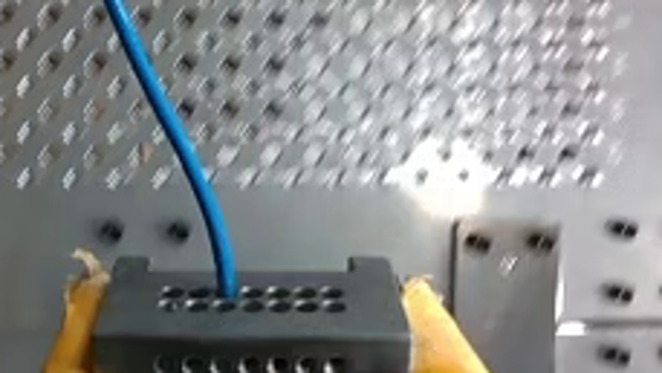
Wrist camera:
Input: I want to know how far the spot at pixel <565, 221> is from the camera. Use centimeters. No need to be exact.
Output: The depth is 43 centimeters.
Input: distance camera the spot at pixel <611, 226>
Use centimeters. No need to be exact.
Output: Estimated at 43 centimeters.
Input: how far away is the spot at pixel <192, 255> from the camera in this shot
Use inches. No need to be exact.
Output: It's about 16 inches away.
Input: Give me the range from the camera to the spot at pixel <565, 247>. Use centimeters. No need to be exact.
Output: Looks like 43 centimeters.
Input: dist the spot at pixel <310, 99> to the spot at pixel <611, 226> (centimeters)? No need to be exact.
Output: 16 centimeters or so.
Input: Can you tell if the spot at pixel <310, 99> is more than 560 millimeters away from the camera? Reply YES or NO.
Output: NO
